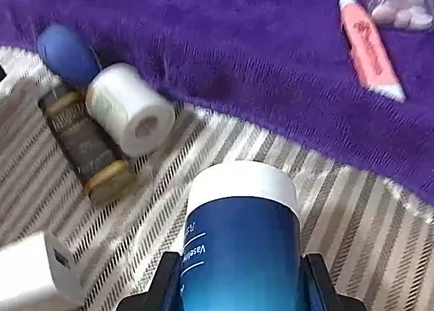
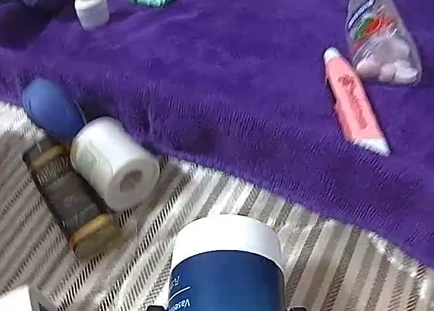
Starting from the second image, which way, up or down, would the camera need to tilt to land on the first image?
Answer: down
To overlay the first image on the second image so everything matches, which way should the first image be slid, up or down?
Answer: down
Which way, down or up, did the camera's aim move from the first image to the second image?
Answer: up
